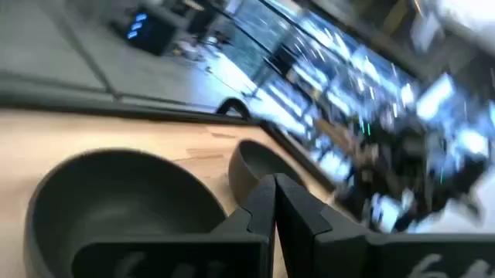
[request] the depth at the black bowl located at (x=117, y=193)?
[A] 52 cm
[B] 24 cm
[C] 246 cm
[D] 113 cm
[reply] [B] 24 cm
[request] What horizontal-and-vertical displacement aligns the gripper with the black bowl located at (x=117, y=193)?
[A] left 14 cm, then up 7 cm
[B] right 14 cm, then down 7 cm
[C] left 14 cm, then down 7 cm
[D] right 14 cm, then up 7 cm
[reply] [C] left 14 cm, then down 7 cm
